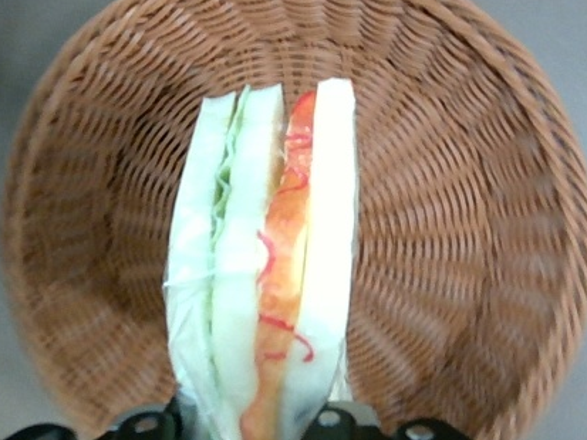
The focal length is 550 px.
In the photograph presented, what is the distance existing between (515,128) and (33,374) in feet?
1.062

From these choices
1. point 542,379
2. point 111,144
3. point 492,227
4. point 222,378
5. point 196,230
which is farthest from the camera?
point 111,144

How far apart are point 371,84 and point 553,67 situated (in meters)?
0.101

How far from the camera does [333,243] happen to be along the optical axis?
0.475 feet

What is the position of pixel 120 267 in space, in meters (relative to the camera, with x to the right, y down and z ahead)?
(-0.100, 0.027, 0.327)

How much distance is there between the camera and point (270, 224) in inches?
5.78

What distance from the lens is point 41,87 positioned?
10.63 inches

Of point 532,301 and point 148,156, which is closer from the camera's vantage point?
point 532,301

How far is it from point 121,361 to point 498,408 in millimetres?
206

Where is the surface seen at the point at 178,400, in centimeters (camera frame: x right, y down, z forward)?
(-2.6, 4.2, 13.0)

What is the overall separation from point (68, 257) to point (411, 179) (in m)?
0.191

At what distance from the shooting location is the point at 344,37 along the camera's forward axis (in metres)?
0.281

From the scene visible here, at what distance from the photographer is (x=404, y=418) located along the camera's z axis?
12.22 inches

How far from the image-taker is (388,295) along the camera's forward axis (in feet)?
1.010

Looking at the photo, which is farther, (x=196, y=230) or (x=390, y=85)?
(x=390, y=85)

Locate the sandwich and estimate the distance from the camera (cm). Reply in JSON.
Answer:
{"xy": [265, 274], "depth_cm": 14.1}

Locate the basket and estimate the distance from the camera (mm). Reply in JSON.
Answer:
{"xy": [465, 203], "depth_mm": 293}

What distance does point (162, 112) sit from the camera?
1.011ft

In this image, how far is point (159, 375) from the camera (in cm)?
33.0
